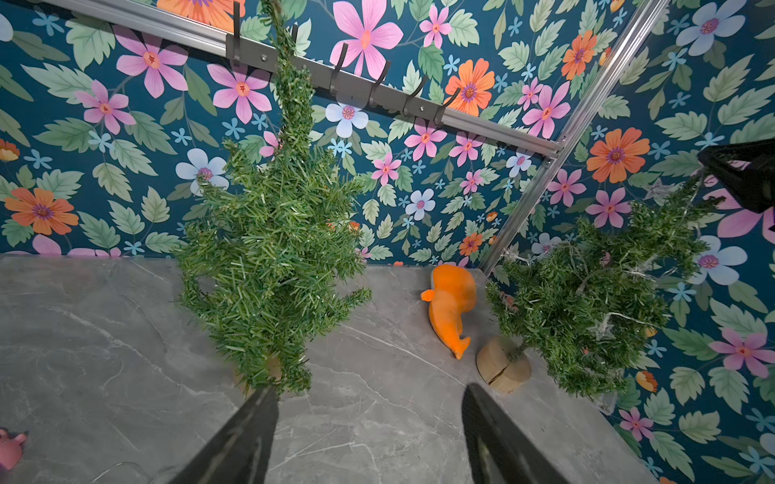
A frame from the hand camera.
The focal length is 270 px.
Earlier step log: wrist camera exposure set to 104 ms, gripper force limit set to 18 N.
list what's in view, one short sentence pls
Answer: Two small artificial fir trees, an orange plush-looking object, part of a pink object, a metal rail with hooks, and floral wallpaper around a grey marbled surface.
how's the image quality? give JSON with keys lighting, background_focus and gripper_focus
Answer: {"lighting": "bright enough to see clearly", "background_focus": "mostly sharp", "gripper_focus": "blurry"}
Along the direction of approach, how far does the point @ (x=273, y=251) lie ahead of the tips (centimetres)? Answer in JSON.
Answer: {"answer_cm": 15.7}
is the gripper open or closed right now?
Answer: Open
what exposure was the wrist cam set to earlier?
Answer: 104 ms
